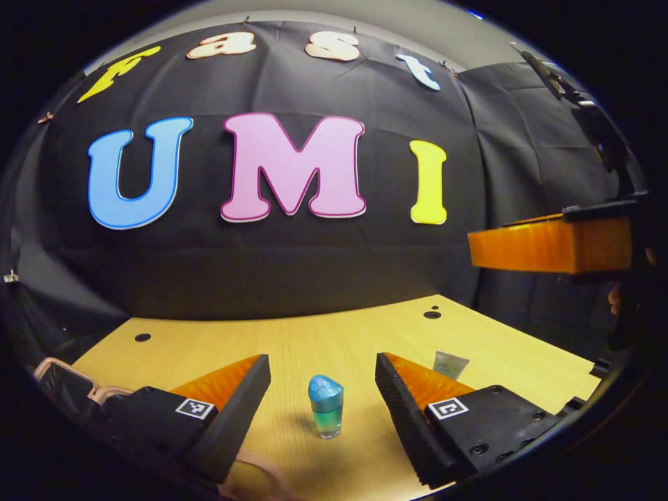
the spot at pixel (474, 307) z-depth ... 82.9 cm
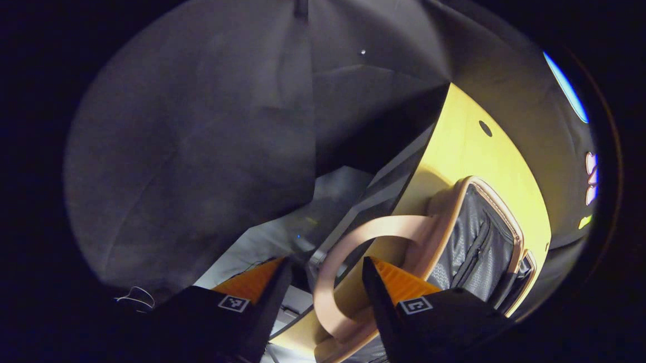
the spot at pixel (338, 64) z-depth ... 31.2 cm
